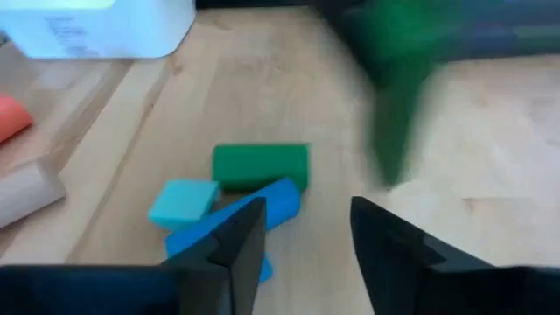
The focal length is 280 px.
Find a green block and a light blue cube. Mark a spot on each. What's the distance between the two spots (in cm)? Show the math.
Green block: pixel (251, 165), depth ≈ 17.5 cm
Light blue cube: pixel (187, 196), depth ≈ 17.1 cm
Gap in the image plane ≈ 4.2 cm
Depth gap = 17.5 - 17.1 = 0.4 cm
Total distance = sqrt(gap in the image plane^2 + depth gap^2) = sqrt(4.2^2 + 0.4^2) = 4.2 cm
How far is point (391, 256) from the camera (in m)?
0.07
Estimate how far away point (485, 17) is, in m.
0.26
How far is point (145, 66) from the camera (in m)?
0.30
